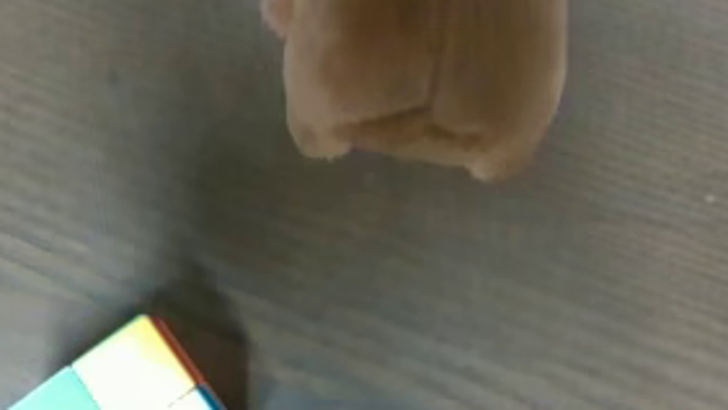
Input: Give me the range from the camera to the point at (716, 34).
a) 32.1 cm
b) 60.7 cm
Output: a
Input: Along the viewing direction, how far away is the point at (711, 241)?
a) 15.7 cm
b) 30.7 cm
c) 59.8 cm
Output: b
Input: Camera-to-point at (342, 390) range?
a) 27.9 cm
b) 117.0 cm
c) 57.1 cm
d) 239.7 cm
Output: a
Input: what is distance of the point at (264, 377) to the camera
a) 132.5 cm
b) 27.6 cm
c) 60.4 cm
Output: b
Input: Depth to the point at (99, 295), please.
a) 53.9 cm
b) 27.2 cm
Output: b
